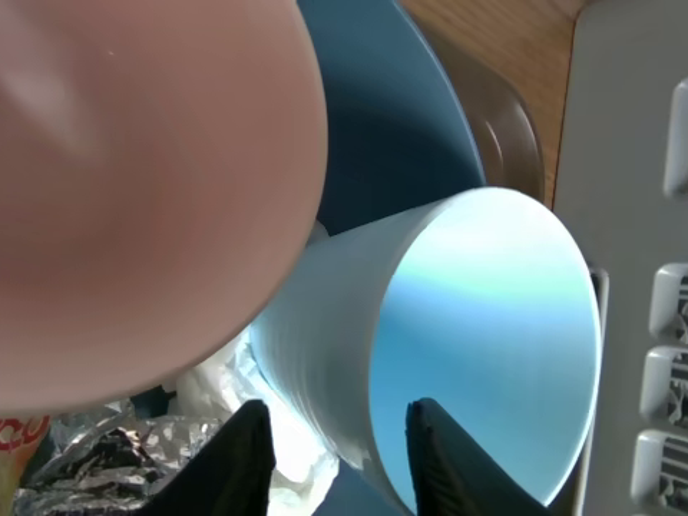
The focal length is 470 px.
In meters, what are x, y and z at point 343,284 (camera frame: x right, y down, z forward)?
(0.000, 0.005, 0.096)

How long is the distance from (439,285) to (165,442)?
8.8 cm

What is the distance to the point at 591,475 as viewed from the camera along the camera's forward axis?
9.14 inches

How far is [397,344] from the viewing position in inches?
6.21

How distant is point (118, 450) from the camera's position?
0.11m

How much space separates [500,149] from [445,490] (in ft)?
0.67

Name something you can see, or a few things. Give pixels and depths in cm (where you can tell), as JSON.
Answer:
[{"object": "pale-pink cup", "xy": [66, 188]}, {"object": "crumpled white napkin", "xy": [215, 387], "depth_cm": 13.1}, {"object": "foil wrapper", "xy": [95, 452], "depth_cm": 10.8}, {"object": "light-blue cup", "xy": [480, 330], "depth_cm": 13.7}]

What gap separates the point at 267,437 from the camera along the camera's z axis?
91 mm

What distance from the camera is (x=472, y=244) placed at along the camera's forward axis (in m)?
0.13

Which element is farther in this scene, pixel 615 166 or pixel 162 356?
pixel 615 166

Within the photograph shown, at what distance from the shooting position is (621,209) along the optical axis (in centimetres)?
24.5

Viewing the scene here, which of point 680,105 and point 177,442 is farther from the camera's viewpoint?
point 680,105

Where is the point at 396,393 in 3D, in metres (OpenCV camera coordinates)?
(0.017, 0.043, 0.149)

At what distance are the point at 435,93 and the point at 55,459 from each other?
143 mm

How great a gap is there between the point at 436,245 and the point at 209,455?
0.09 metres

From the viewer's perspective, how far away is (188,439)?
126 millimetres

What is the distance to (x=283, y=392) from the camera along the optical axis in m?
0.13

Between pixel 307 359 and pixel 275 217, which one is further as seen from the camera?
pixel 307 359
